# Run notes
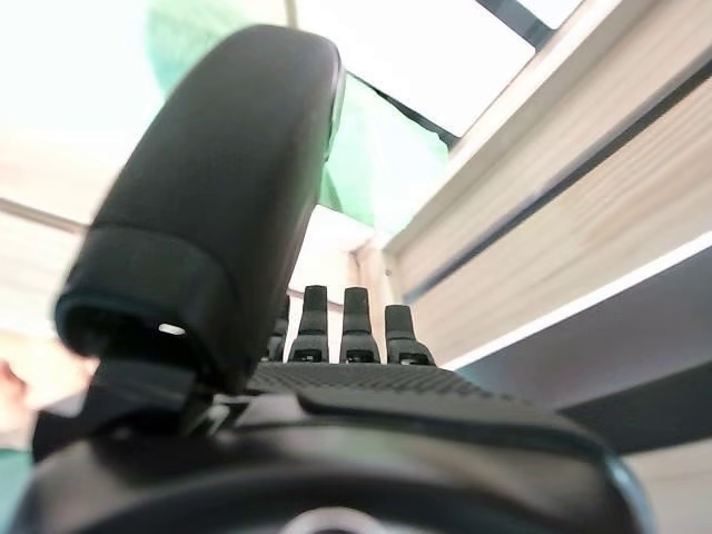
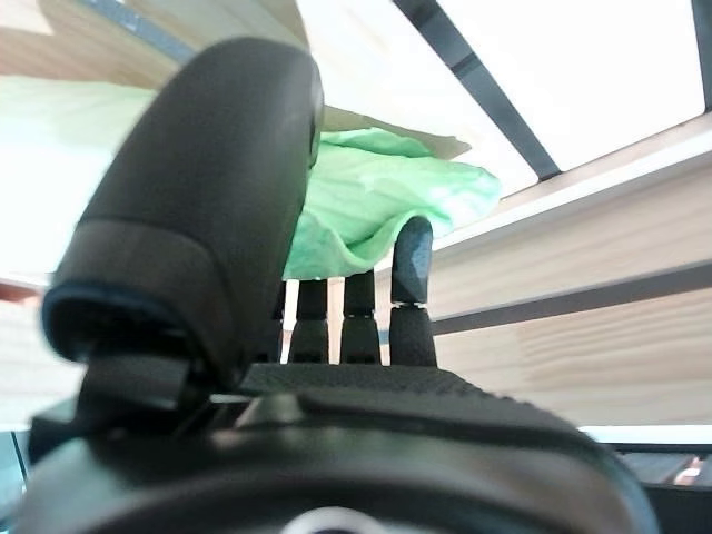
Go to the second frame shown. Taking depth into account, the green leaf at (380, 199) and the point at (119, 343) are 12 cm apart.
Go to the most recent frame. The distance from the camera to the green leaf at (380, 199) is 15 cm.
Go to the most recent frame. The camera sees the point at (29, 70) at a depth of 14 cm.
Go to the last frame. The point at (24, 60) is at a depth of 13 cm.
